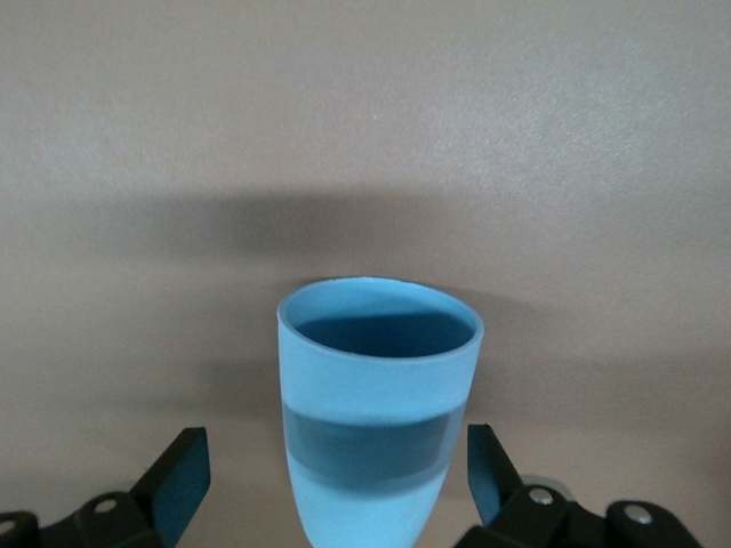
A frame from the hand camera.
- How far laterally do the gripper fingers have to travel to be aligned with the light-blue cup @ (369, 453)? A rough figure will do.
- right: 1 cm
